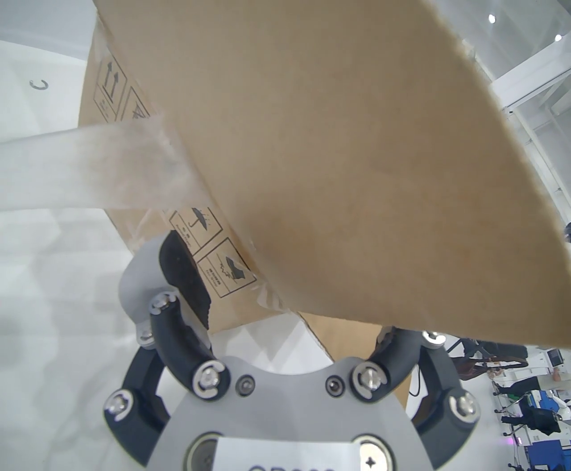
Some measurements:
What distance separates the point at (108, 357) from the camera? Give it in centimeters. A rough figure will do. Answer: 18 centimeters.
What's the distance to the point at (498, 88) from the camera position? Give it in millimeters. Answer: I'd say 3674 millimeters.
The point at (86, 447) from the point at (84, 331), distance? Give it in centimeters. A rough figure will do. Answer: They're about 9 centimeters apart.
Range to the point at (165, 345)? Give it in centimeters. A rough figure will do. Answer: Its depth is about 7 centimeters.
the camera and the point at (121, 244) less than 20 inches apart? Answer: yes
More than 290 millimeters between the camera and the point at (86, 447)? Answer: no
